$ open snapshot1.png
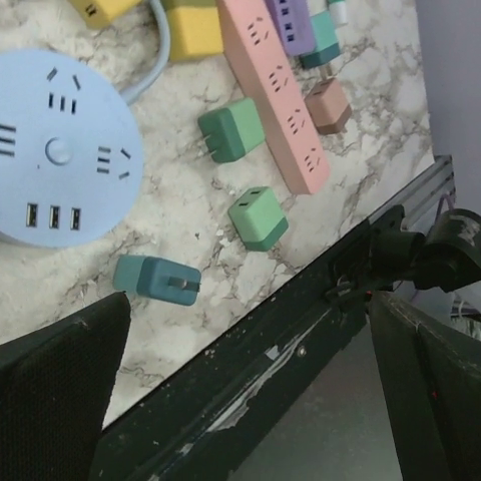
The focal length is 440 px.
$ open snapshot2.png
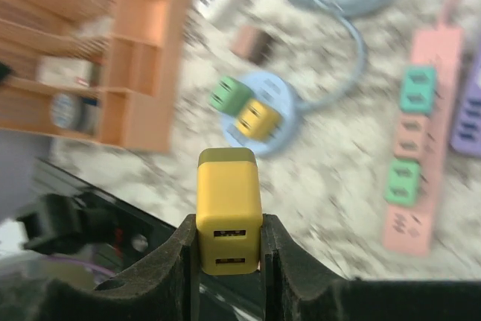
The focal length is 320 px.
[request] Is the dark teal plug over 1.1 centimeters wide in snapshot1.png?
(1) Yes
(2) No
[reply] 1
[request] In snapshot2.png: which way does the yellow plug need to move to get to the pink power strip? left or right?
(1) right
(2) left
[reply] 1
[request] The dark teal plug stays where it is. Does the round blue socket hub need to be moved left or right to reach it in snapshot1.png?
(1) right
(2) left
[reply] 1
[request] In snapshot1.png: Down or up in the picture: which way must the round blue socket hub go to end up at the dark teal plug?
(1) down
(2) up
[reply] 1
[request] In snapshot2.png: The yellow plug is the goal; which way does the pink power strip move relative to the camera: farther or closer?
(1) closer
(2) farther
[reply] 1
